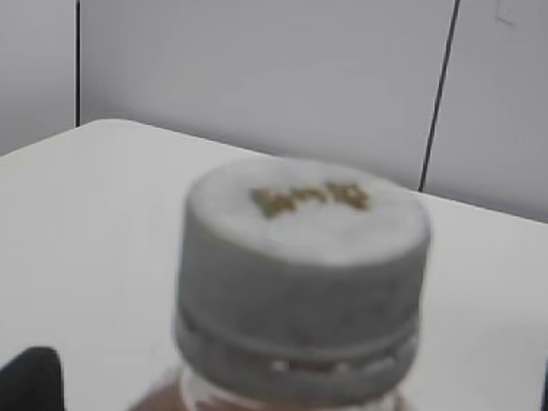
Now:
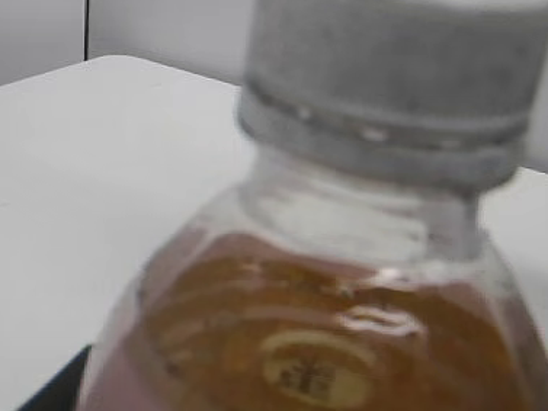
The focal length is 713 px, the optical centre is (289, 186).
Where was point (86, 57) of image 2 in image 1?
[77, 120]
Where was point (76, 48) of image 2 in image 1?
[67, 110]
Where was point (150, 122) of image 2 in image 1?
[141, 185]
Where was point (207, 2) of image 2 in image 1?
[194, 63]
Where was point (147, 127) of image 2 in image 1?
[138, 190]
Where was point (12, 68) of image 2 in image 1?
[6, 135]
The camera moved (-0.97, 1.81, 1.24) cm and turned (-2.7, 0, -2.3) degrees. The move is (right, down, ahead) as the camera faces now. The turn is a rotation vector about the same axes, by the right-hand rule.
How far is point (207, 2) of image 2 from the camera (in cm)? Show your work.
In image 1: (194, 63)
Lens distortion: small
Without the rotation = (194, 63) rotated by (2.7, 0, 2.3) degrees = (199, 24)
Parallax in y = 24 - 2 = 22 px
Pixels from centre = 24 - 186 = -162 px
Depth = (focal length * move down - pixels from centre * move ahead) / parallax = (713 * 1.81 - (-162) * 1.24) / 22 = (1290.53 - (-200.88)) / 22 = 1491.41 / 22 = 67.8 cm
